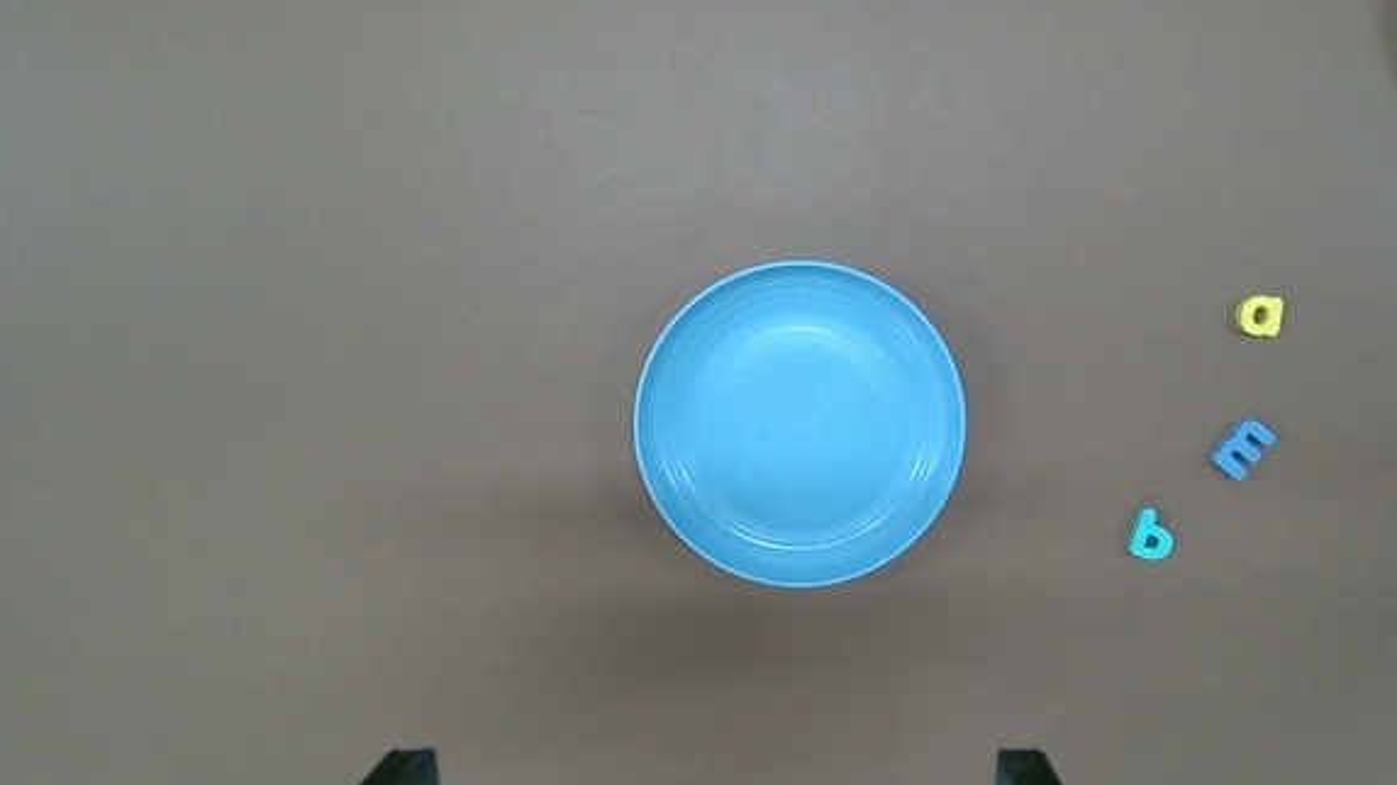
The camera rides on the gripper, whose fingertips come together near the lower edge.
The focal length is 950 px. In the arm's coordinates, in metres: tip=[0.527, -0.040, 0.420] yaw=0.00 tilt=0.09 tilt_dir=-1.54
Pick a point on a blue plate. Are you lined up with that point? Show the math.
Blue plate: at (803, 413)
Spot straight below the gripper: (762, 393)
Offset right in the image ≈ 0.025 m
Offset up in the image ≈ -0.013 m
Image right, in the arm's axes = (cos(yaw), sin(yaw)) = (cos(0.00), sin(0.00)) = (1.000, 0.000)
Image up, in the arm's axes = (-sin(yaw), cos(yaw)) = (0.000, 1.000)
Move = offset right × image right + offset up × image up = 0.025 × (1.000, 0.000) + (-0.013) × (0.000, 1.000) = (0.025, -0.013) m
New position = tip + move = (0.527, -0.040) + (0.025, -0.013) = (0.552, -0.053) m
Distance to move = √(0.025² + (-0.013)²) = 0.028 m
Lined up (within 0.02 m)? 0.028 ≥ 0.02, so no
